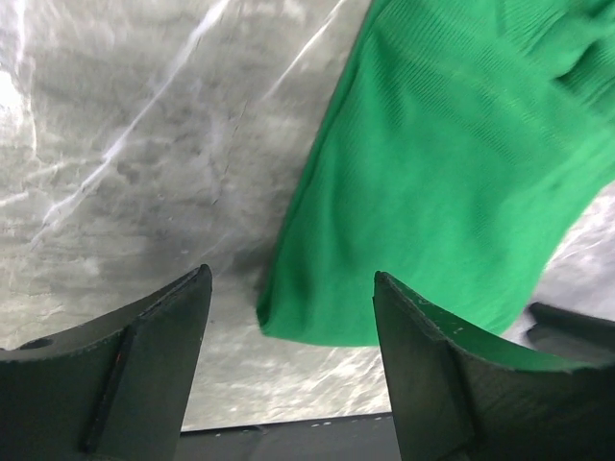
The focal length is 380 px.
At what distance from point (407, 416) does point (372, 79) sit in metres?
0.112

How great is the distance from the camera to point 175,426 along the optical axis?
4.44 inches

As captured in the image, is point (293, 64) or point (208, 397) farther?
point (208, 397)

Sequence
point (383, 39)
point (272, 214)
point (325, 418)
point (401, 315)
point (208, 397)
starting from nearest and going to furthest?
point (401, 315), point (383, 39), point (272, 214), point (208, 397), point (325, 418)

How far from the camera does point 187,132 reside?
13.1 cm

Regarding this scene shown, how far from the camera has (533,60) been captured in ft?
0.490

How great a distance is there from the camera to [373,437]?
1.039 feet

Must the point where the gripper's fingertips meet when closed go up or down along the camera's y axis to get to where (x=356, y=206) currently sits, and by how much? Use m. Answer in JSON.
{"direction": "up", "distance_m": 0.029}

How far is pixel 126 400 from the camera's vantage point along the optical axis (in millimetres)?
82

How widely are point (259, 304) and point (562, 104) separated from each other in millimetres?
157

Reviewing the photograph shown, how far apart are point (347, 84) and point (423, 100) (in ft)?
0.097

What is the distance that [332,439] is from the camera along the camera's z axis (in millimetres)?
289

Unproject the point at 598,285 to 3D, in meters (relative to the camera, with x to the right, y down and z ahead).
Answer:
(0.280, 0.051, 0.357)

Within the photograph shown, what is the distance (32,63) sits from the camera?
0.343ft

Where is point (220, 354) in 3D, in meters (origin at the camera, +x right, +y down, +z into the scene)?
(-0.044, 0.063, 0.194)

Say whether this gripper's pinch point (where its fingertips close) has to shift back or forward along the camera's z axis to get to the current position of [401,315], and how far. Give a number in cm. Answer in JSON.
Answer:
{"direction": "back", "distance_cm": 4.0}

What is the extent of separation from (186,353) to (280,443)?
0.584 feet

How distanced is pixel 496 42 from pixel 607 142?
0.082 m

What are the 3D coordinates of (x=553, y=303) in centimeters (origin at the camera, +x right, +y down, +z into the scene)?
(22.1, 6.3, 33.3)

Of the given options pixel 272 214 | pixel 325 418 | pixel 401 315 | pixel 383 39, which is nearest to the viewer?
pixel 401 315

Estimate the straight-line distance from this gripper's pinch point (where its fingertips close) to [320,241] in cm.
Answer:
2.3

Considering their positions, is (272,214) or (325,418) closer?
(272,214)

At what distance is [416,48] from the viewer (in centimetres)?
12.8

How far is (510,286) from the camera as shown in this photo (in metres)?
0.228

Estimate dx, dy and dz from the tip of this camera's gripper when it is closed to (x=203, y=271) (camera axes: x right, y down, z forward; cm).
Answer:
(-3.3, -0.3, -0.7)

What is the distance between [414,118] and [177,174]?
0.307 feet

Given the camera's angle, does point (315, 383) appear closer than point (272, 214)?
No
